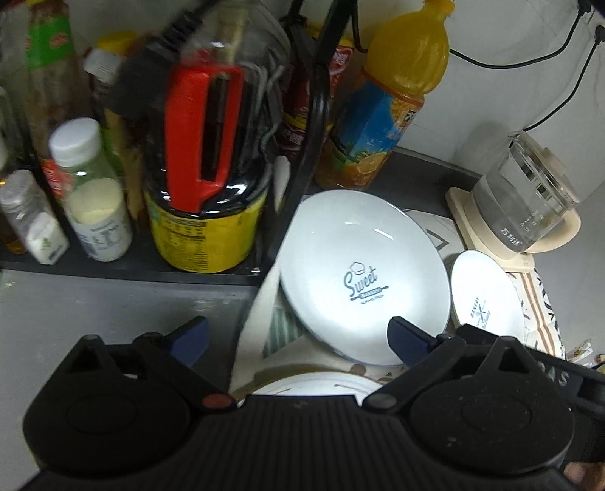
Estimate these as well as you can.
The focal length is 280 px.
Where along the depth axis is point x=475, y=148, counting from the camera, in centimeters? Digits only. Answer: 43.2
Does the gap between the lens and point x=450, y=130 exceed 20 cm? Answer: Yes.
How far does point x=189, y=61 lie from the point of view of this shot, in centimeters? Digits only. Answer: 9.8
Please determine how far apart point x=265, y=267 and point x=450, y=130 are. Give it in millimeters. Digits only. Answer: 393
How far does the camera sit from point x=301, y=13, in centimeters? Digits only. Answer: 21.5
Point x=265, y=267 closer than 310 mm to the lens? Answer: Yes.
